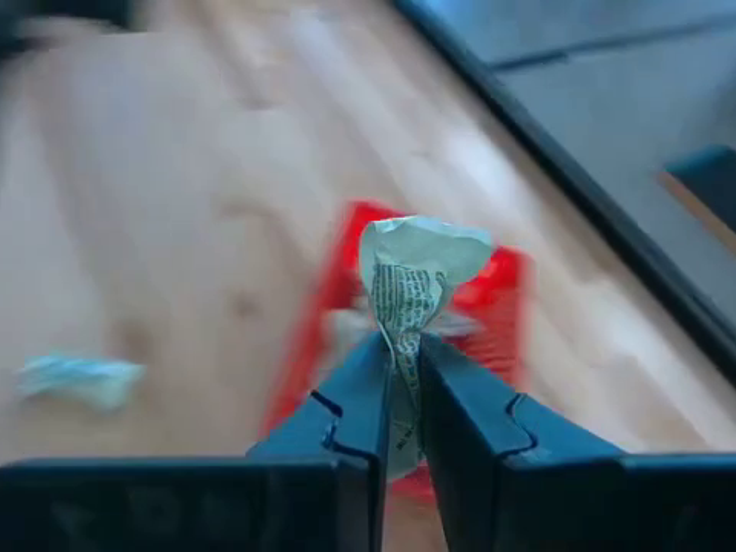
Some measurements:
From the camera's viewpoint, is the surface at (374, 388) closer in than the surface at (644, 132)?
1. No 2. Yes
2

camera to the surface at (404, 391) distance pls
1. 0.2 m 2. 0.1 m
2

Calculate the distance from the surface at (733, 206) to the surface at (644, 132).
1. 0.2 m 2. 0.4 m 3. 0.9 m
2

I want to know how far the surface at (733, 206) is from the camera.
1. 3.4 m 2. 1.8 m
2

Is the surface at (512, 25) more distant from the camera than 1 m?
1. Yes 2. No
1

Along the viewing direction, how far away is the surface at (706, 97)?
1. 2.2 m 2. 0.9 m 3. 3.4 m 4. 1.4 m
1

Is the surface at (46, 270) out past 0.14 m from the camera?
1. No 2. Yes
2

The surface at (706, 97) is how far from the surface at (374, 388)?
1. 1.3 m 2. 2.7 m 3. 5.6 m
2

